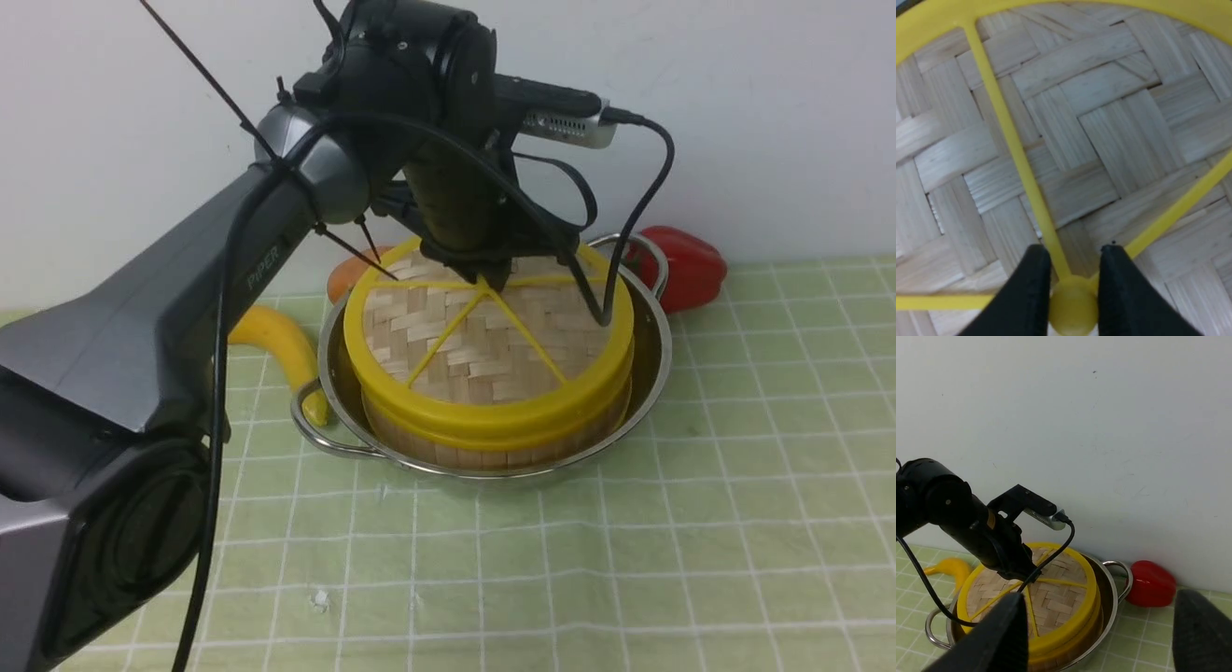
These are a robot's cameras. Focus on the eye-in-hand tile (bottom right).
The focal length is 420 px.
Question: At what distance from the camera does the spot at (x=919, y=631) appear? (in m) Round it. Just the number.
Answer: 0.79

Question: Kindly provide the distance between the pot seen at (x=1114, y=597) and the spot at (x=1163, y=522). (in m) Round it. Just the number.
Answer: 0.15

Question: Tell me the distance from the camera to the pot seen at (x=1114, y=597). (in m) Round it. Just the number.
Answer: 0.68

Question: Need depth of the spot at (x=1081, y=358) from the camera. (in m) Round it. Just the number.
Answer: 0.59

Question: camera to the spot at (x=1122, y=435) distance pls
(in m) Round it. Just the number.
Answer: 0.63

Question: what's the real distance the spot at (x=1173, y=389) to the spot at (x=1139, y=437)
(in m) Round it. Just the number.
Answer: 0.09

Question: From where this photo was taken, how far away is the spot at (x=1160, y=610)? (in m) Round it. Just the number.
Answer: 0.73

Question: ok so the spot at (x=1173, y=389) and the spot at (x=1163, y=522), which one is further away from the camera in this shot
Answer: spot at (x=1163, y=522)

